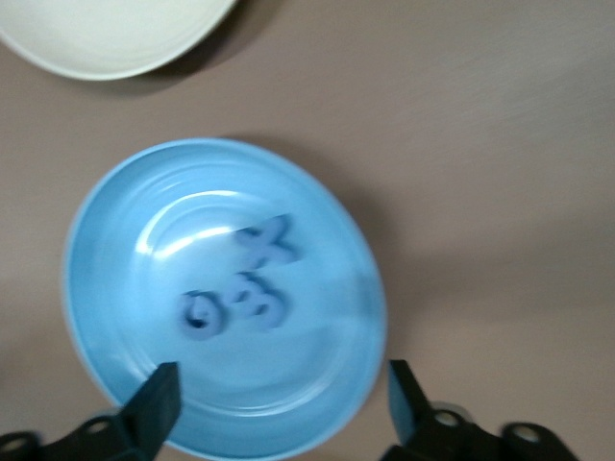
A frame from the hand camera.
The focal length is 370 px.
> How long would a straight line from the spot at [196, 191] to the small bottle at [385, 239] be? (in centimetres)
not found
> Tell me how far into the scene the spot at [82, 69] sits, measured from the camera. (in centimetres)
about 21.0 cm
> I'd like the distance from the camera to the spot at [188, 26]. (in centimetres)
about 20.3 cm
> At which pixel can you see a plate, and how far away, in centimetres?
[115, 385], 23.1 cm
